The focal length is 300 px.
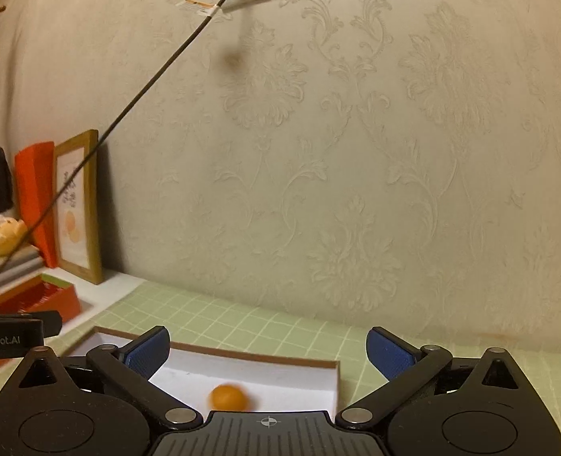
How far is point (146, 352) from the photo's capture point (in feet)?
0.318

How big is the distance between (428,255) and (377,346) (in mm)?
290

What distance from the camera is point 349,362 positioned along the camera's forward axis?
333 millimetres

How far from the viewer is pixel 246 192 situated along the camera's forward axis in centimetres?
45.6

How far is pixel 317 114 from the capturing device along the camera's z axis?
37.9 cm

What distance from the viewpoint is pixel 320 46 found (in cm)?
34.9

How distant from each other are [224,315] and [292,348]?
12.9 cm

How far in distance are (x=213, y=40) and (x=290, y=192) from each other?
282 millimetres

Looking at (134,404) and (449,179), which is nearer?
(134,404)

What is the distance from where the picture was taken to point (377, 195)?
0.373m

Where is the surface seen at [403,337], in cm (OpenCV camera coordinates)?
(16.9, 14.6, 36.8)

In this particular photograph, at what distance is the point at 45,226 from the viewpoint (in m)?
0.655

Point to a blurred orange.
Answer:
(228, 397)

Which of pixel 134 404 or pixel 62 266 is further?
pixel 62 266

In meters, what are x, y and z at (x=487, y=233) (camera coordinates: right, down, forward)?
(0.263, 0.000, 0.318)

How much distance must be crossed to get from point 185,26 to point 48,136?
623 mm

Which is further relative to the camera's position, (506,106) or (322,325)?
(322,325)

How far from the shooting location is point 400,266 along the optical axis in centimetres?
38.2
